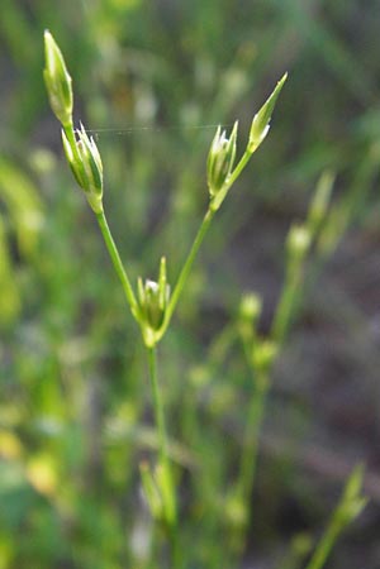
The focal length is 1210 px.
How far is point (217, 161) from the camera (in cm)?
7.6
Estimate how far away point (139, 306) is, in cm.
8.0
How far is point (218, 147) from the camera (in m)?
0.076
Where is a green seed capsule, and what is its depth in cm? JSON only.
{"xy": [57, 81], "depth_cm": 7.1}
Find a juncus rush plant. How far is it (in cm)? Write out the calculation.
Position in the image: (151, 293)
Edges: (48, 32), (174, 563)
Size in pixels = √((174 − 48)² + (563 − 32)²) = 546 px
Actual size ≈ 3.4 cm
Distance from the camera = focal length × actual size / size in pixels = 1210 × 3.4 / 546 = 7.5 cm
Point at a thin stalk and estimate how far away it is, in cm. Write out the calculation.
Position in the image: (165, 455)
Edges: (152, 349), (177, 567)
Size in pixels = √((177 − 152)² + (567 − 349)²) = 219 px
Actual size ≈ 1.6 cm
Distance from the camera = focal length × actual size / size in pixels = 1210 × 1.6 / 219 = 8.8 cm
